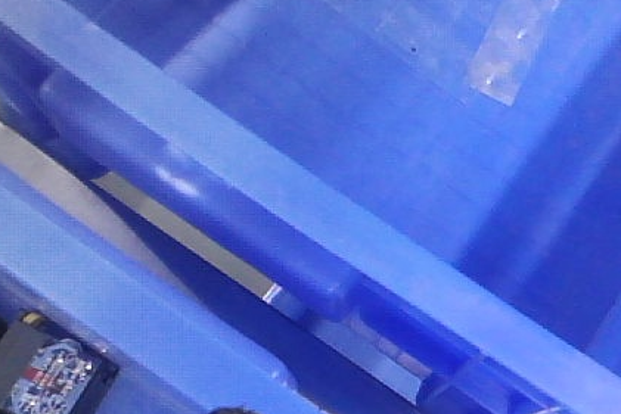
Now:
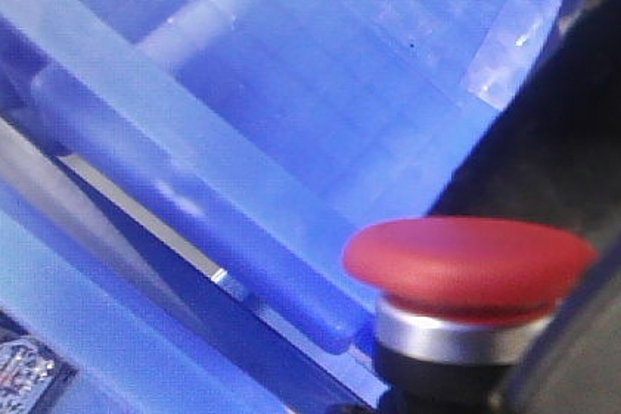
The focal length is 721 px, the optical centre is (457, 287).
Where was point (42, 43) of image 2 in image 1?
[45, 49]
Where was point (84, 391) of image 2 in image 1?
[126, 392]
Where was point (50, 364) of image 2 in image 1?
[89, 364]
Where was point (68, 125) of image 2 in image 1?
[74, 123]
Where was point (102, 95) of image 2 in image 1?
[97, 88]
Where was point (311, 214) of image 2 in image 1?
[292, 179]
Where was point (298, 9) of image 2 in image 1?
[304, 26]
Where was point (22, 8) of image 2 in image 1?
[25, 19]
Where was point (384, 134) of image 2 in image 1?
[393, 135]
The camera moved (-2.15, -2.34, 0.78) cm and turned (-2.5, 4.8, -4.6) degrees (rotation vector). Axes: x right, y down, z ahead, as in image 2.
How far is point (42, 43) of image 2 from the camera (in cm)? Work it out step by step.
Match in image 1: (45, 49)
Lens distortion: small
Without the rotation = (45, 49) rotated by (2.5, -4.8, 4.6) degrees = (-24, -38)
Parallax in y = -38 - 43 = -81 px
Pixels from centre = -38 - 287 = -325 px
Depth = (focal length · move down - pixels from centre · move ahead) / parallax = (721 · (-2.34) - (-325) · 0.78) / (-81) = (-1687.14 - (-253.5)) / (-81) = -1433.64 / (-81) = 17.7 cm
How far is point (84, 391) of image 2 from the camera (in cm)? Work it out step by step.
Match in image 1: (126, 392)
Lens distortion: small
Without the rotation = (126, 392) rotated by (2.5, -4.8, 4.6) degrees = (45, 334)
Parallax in y = 334 - 391 = -57 px
Pixels from centre = 334 - 287 = 47 px
Depth = (focal length · move down - pixels from centre · move ahead) / parallax = (721 · (-2.34) - 47 · 0.78) / (-57) = (-1687.14 - 36.66) / (-57) = -1723.8 / (-57) = 30.2 cm
